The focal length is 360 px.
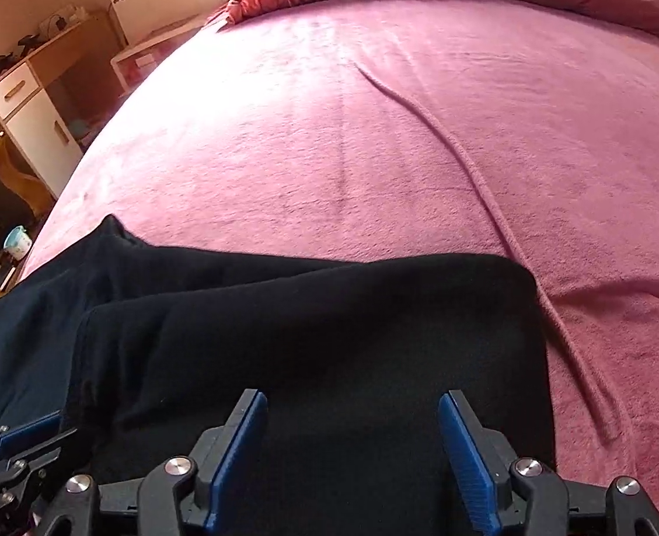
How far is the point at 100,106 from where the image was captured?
5.418 feet

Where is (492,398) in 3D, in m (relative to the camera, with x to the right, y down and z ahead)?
(0.068, 0.053, 0.130)

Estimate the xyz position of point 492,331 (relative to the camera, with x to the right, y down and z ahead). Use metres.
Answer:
(0.073, 0.028, 0.147)

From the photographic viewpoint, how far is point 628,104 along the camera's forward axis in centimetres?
30.5

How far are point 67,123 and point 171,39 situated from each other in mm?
685

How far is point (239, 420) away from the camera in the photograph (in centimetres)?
9.7

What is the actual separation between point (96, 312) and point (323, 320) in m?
0.14

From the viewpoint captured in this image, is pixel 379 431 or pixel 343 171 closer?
pixel 379 431

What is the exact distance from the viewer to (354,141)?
0.29 metres

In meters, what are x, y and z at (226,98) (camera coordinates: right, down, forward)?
(-0.135, -0.221, 0.416)

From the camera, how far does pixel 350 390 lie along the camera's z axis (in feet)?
0.47

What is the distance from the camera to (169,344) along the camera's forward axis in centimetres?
16.4

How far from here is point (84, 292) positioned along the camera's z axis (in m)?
0.23

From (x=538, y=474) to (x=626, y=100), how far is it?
1.648ft

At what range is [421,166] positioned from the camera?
259 mm

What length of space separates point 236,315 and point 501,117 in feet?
0.98

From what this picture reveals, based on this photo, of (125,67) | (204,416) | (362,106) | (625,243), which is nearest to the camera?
(204,416)

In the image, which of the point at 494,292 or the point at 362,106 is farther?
the point at 362,106

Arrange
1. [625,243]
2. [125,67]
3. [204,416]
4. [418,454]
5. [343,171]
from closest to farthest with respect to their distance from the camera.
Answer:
[418,454], [204,416], [625,243], [343,171], [125,67]

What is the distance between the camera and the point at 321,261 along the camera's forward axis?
0.655 feet

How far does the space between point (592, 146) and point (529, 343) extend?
0.24 meters

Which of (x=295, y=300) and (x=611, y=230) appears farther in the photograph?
(x=611, y=230)

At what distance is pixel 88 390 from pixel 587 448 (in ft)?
0.86
